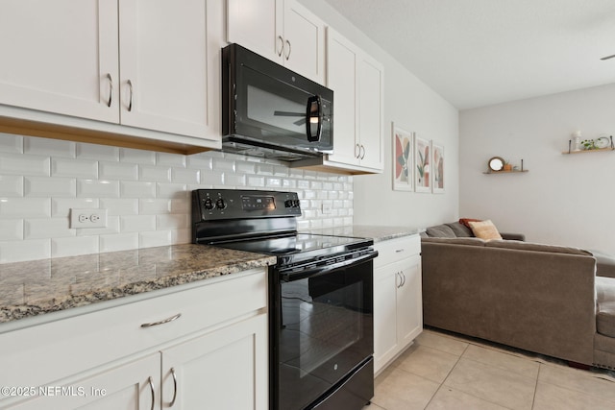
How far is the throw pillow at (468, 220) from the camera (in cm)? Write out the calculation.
Edges: (458, 220), (481, 221)
Physical span ≈ 34.4 cm
Apparent span = sqrt((481 - 458)^2 + (221 - 220)^2) = 23 px
Focal length ≈ 300 px
Depth = focal length * physical span / apparent span = 300 * 34.4 / 23 = 448.7 cm
